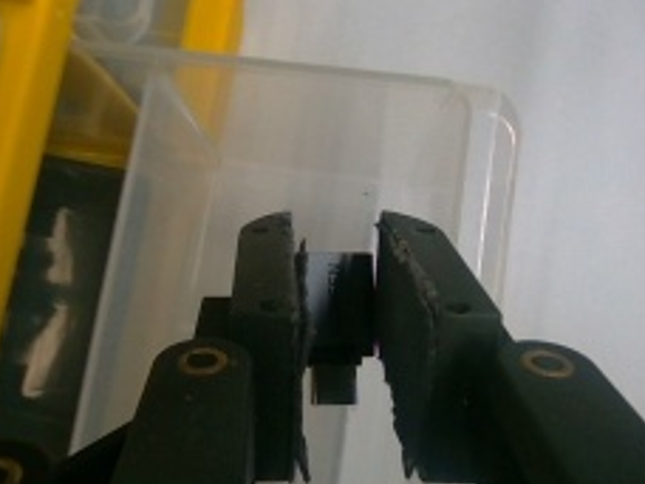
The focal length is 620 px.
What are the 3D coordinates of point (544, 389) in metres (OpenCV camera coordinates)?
(0.024, 0.016, 0.068)

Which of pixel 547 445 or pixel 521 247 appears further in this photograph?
pixel 521 247

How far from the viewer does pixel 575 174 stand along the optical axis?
9.04 inches

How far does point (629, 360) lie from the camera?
21.8 centimetres

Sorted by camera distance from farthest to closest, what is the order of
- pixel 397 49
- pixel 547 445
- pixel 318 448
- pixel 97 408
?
pixel 397 49, pixel 318 448, pixel 97 408, pixel 547 445

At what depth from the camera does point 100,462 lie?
6.5 centimetres

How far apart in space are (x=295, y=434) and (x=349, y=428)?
14.6 centimetres

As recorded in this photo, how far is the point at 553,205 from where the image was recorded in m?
0.228

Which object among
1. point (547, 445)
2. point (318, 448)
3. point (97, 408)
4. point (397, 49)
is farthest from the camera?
point (397, 49)

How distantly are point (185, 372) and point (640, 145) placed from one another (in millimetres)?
213

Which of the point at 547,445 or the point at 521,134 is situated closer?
the point at 547,445

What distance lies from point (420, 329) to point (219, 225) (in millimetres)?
162

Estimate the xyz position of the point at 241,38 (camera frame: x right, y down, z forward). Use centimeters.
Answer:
(-3.3, -8.2, 24.3)

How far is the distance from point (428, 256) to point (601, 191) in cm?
16.3

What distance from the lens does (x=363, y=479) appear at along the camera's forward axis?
21.7 centimetres

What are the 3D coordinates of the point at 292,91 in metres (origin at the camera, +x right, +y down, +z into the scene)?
(-0.007, -0.034, 0.137)

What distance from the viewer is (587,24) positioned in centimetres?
23.9

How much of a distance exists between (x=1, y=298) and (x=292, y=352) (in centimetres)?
6.8

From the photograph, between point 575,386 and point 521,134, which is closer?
point 575,386

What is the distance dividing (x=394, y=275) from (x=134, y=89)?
0.087m

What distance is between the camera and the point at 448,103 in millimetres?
128

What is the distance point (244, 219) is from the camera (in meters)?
0.230

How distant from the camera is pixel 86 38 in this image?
129 mm
